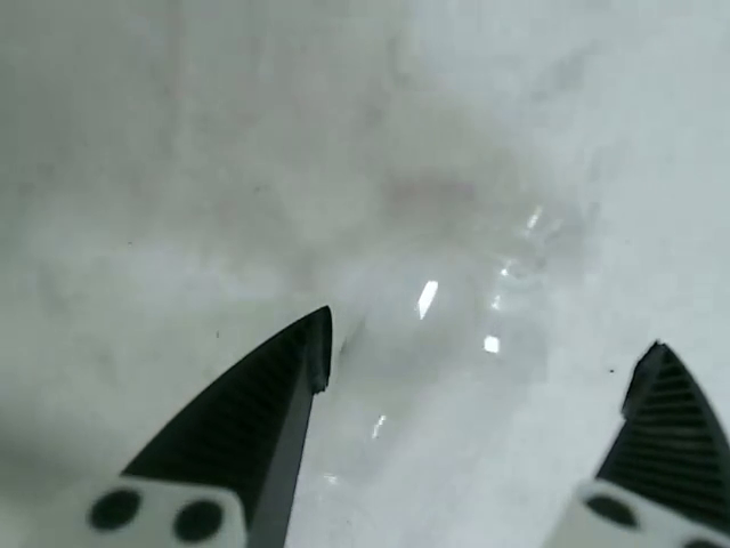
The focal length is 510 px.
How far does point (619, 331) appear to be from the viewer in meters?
0.15

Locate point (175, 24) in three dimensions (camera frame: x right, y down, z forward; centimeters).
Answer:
(-4.6, -5.8, 12.0)

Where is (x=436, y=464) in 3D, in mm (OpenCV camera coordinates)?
(19, 60, 163)

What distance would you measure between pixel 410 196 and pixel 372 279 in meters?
0.03

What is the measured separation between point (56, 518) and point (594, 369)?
0.14 meters

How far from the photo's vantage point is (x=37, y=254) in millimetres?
139

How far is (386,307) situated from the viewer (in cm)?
14.4

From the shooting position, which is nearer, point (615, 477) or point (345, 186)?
point (615, 477)

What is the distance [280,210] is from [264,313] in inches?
1.19

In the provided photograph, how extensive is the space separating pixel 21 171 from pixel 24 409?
0.07 meters

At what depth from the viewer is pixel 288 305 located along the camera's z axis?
0.473ft

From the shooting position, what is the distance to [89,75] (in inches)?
4.87

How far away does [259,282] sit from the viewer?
0.465ft

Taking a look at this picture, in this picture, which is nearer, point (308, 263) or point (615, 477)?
point (615, 477)

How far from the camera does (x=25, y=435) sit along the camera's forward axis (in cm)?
16.0

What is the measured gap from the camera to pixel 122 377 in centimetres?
15.2
